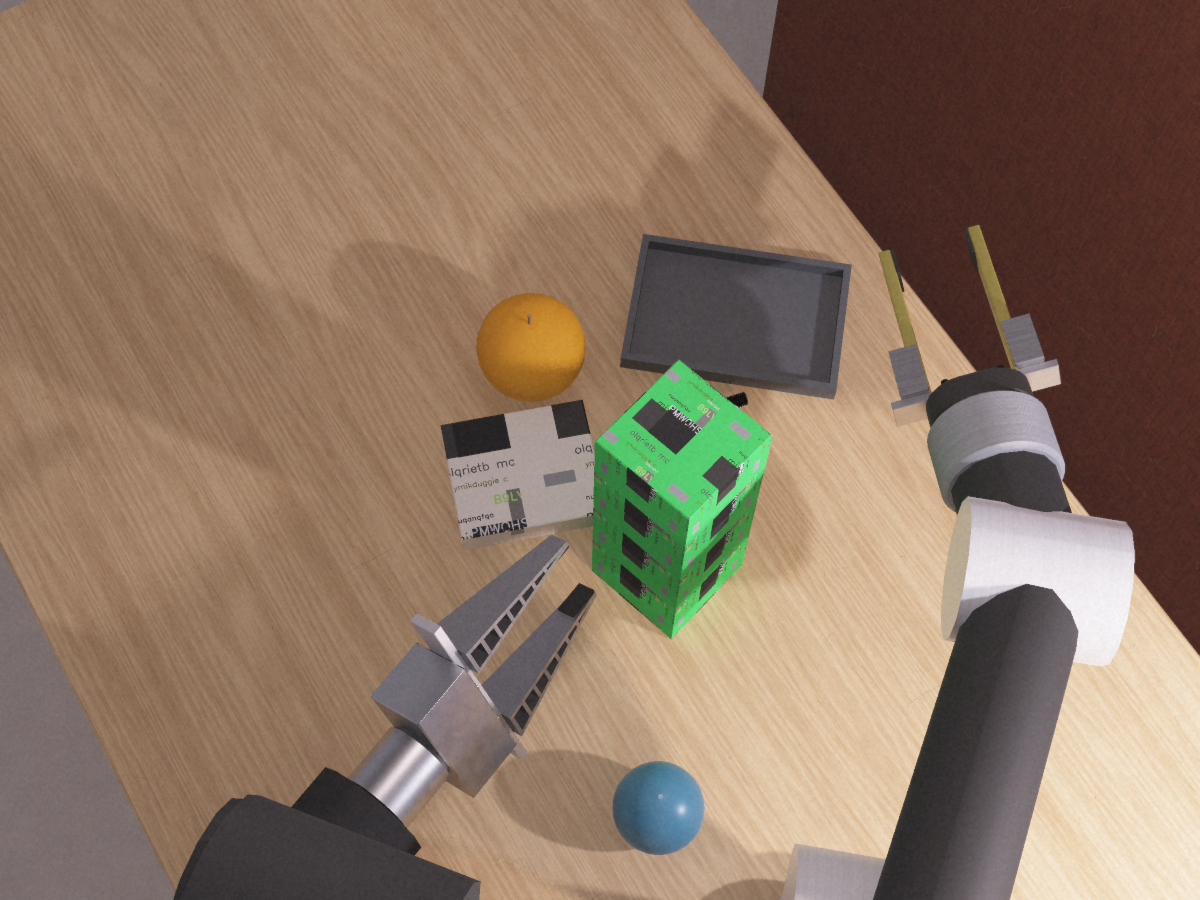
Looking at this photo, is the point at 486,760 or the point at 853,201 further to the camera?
the point at 853,201

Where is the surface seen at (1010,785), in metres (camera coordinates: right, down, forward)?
(0.207, 0.170, 0.900)

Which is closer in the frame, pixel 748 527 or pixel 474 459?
pixel 748 527

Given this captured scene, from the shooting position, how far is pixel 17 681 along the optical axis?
208.8cm

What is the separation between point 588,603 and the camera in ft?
3.50

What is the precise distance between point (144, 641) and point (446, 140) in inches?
17.08

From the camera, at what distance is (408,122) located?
133.6 centimetres

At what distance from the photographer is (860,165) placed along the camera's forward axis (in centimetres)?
203.2

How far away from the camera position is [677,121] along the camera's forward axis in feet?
4.39

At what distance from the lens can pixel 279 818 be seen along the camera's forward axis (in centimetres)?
71.1

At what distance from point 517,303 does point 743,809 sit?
364mm

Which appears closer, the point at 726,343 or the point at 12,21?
the point at 726,343

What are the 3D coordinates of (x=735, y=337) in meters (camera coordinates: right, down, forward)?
(0.096, -0.080, 1.259)

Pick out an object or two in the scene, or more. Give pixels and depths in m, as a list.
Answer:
- box (675, 497): 0.987 m

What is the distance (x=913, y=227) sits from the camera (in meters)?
1.99

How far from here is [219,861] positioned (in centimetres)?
68.6

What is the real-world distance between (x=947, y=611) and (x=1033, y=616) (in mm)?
70

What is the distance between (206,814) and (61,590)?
0.606ft
